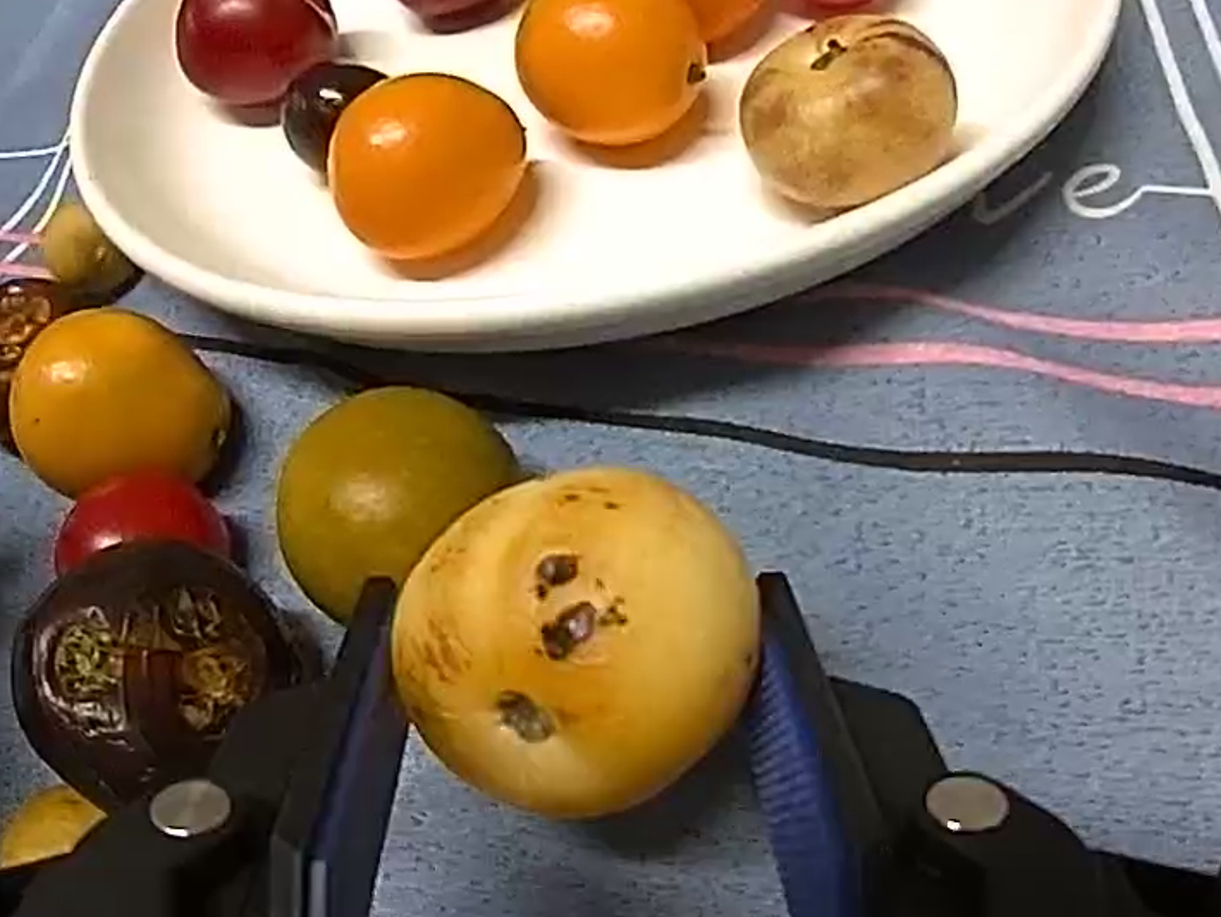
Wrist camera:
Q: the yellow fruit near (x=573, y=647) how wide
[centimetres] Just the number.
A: 3.8
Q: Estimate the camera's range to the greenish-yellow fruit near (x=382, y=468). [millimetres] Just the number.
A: 146
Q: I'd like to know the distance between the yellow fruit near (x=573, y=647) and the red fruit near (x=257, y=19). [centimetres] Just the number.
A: 19.3
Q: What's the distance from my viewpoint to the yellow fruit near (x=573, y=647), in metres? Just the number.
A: 0.097
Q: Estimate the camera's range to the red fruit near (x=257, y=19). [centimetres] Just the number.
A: 23.8
